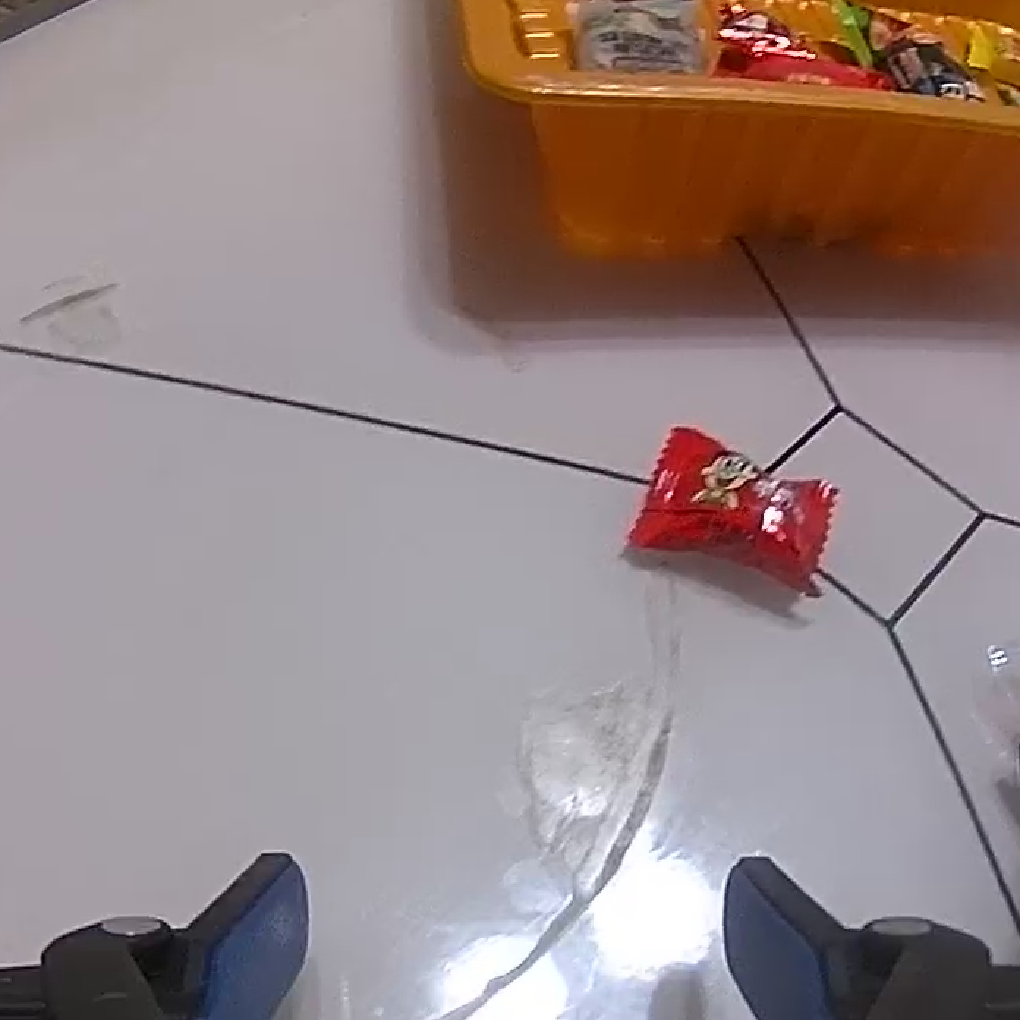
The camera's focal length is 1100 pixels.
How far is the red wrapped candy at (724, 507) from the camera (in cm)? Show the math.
Actual size ≈ 4.1 cm
Endpoints: (648, 485), (827, 539)
Size in pixels = sqrt((827 - 648)^2 + (539 - 485)^2) = 187 px
Depth = focal length * actual size / size in pixels = 1100 * 4.1 / 187 = 24.1 cm
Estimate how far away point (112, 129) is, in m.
0.32
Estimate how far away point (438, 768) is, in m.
0.21
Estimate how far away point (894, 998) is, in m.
0.09
